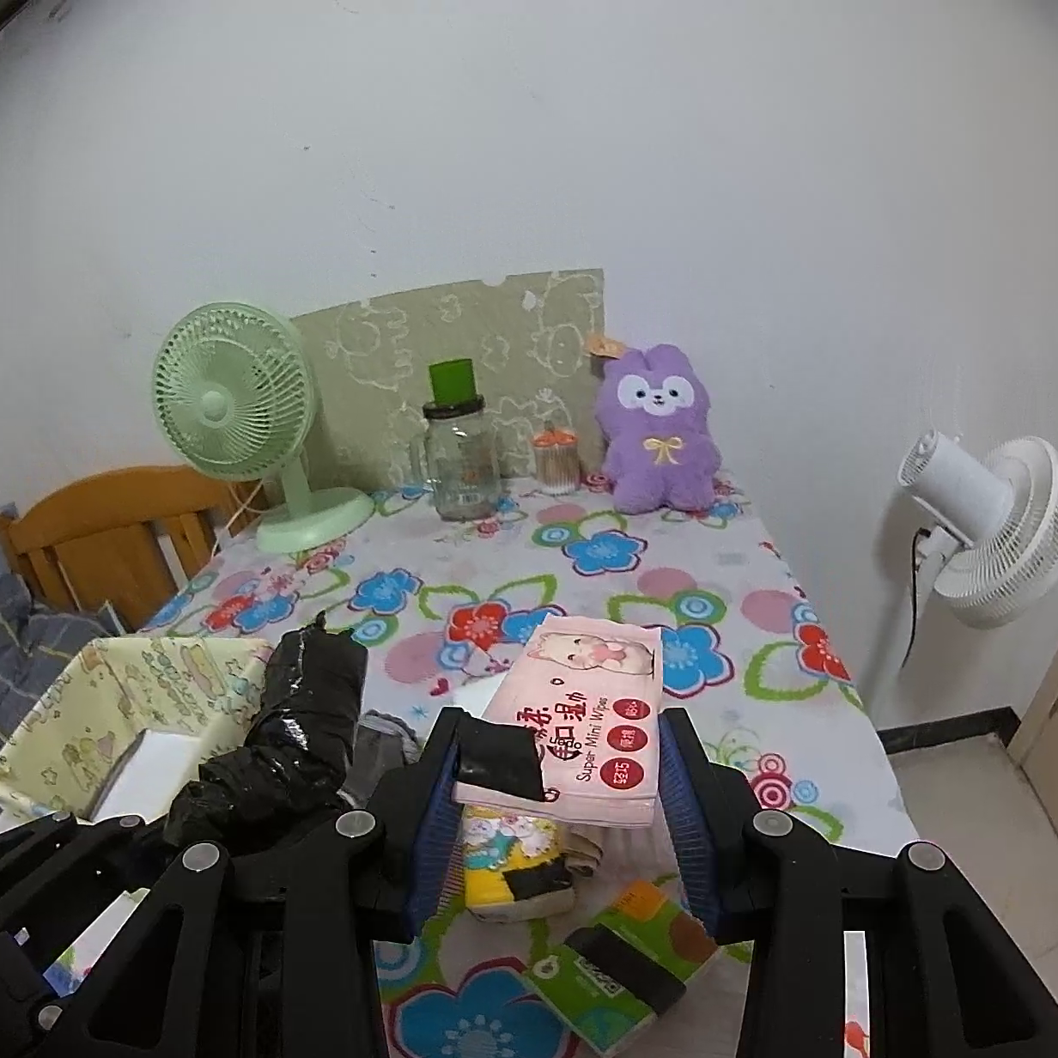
Question: Horizontally speaking, is the purple plush toy between the white fan and the right edge of the image?
Answer: no

Question: From the camera's view, does putting your hand on the left side of the white fan and pushing move the white fan toward the purple plush toy?
Answer: no

